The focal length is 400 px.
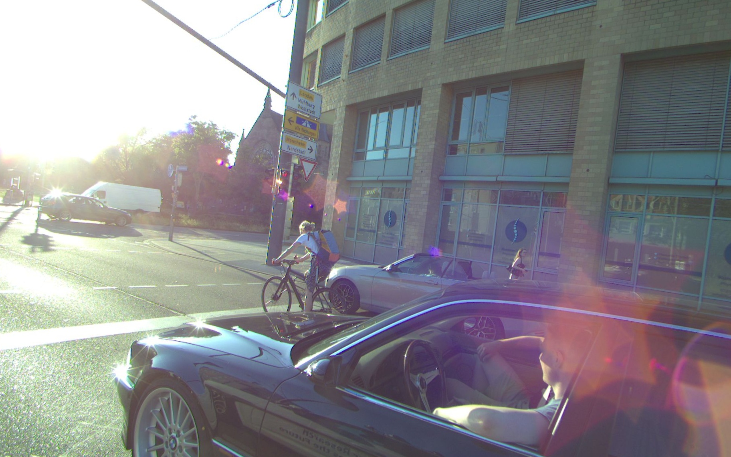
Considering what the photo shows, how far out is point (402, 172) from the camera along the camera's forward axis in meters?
16.3

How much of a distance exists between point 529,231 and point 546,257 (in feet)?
3.18

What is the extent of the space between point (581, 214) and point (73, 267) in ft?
41.3

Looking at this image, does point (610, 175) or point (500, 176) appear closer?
point (610, 175)

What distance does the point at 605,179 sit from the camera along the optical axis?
10.7m

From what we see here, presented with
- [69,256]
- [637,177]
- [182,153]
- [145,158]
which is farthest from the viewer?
[145,158]

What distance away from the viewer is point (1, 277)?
21.9 ft

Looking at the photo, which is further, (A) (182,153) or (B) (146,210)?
(A) (182,153)

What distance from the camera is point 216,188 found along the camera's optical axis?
68570mm

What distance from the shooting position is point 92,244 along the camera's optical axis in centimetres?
1361

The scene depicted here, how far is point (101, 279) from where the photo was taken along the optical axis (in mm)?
7646

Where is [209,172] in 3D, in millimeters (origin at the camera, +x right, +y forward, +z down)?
(-19965, 50955, -6952)

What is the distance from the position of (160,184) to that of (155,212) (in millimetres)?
39915

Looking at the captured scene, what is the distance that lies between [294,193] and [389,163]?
27.3ft

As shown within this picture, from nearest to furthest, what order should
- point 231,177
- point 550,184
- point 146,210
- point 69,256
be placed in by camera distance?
point 69,256 < point 550,184 < point 146,210 < point 231,177

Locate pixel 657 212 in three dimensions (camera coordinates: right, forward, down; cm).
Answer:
(958, 1293, -50)

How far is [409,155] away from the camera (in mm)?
16110

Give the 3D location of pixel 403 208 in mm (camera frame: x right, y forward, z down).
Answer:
(1542, 16093, -796)

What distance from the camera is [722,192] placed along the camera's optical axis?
9.79 m

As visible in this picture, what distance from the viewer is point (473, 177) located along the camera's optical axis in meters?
13.7

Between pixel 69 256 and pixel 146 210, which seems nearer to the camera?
pixel 69 256

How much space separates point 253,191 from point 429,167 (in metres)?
44.6

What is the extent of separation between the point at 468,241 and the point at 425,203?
2.03 m
